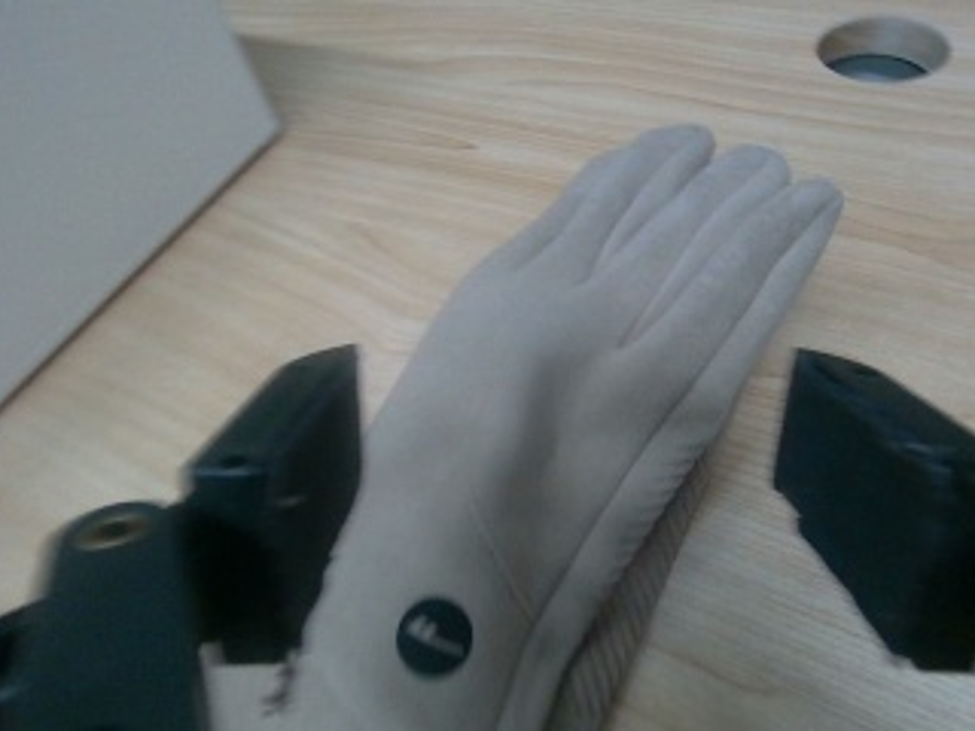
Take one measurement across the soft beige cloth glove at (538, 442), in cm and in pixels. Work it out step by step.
Actual size ≈ 7.2 cm
Endpoints: (408, 364), (659, 514)
Apparent size = sqrt((659 - 408)^2 + (514 - 364)^2) = 292 px
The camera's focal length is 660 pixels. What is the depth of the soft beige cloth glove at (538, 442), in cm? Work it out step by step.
Depth = focal length * actual size / apparent size = 660 * 7.2 / 292 = 16.3 cm
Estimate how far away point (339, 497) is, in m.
0.09
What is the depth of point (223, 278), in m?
0.26
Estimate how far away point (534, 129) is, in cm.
28.2
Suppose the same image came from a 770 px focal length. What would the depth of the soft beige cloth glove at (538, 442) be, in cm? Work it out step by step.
Depth = focal length * actual size / apparent size = 770 * 7.2 / 292 = 19.0 cm
